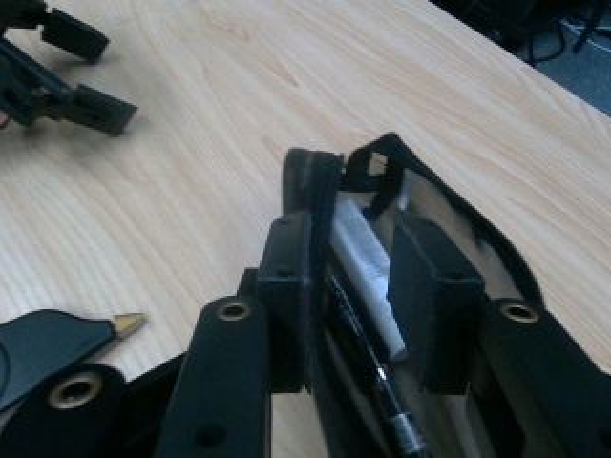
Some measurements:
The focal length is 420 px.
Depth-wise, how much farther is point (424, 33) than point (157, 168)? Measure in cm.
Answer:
11.4
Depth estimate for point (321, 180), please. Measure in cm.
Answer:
18.6
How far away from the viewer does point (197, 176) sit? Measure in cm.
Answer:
26.7
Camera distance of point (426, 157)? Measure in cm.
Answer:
29.1
